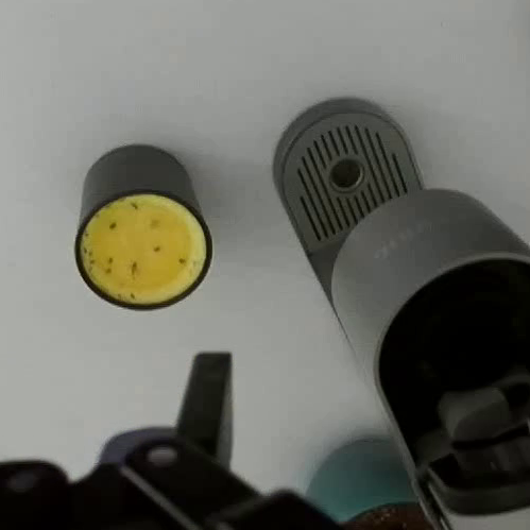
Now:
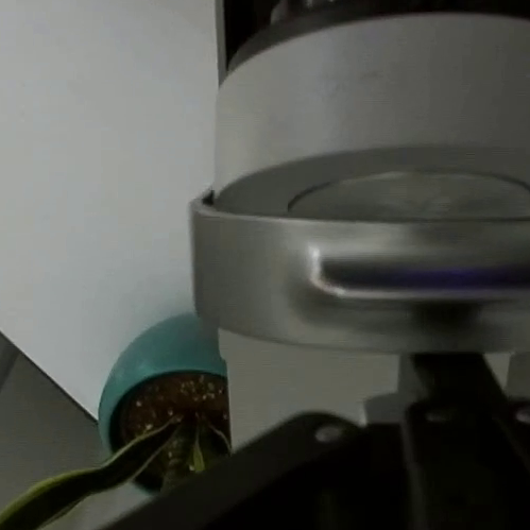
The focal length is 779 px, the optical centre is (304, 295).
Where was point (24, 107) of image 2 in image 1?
[160, 372]
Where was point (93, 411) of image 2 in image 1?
out of view
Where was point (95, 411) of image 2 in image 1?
out of view
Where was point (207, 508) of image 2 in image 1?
on the gripper
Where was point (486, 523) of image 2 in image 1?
on the gripper
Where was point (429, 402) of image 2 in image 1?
on the gripper
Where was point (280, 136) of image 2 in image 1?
out of view
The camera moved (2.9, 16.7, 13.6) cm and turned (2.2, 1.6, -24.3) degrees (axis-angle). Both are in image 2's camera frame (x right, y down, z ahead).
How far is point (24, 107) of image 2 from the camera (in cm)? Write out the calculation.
In image 1: (160, 372)
Lens distortion: small
Corrected for the turn = (160, 372) rotated by (-2.2, -1.6, 24.3) degrees = (112, 331)
Disparity in y = 331 - 107 = 224 px
Pixels from centre = 331 - 295 = 36 px
Depth = (focal length * move down - pixels from centre * move ahead) / disparity = (779 * 16.7 - 36 * 13.6) / 224 = (13009.3 - 489.6) / 224 = 12519.7 / 224 = 55.9 cm
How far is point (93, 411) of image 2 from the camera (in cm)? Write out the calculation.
In image 1: out of view, so can't triangulate
Depth: about 69.7 cm
